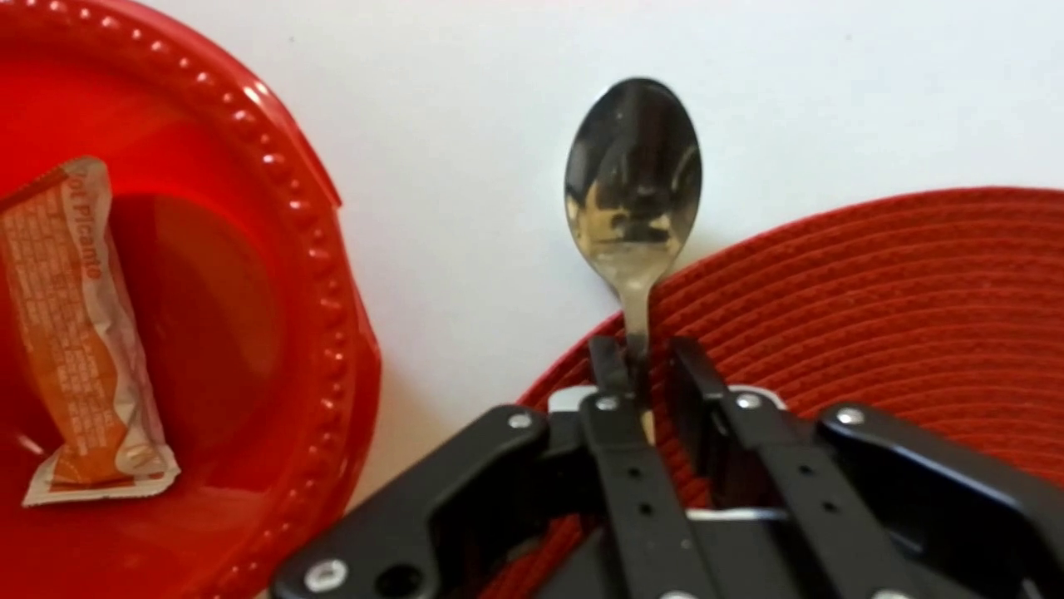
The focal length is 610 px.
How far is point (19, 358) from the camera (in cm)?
17.0
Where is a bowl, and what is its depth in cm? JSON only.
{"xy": [320, 278], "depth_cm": 12.7}
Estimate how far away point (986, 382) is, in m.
0.174
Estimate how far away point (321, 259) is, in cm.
12.6
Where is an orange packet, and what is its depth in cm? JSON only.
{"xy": [78, 333], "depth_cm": 16.0}
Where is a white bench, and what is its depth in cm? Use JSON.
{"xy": [466, 166], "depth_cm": 17.2}
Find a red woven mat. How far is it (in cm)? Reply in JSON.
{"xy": [897, 316], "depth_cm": 17.3}
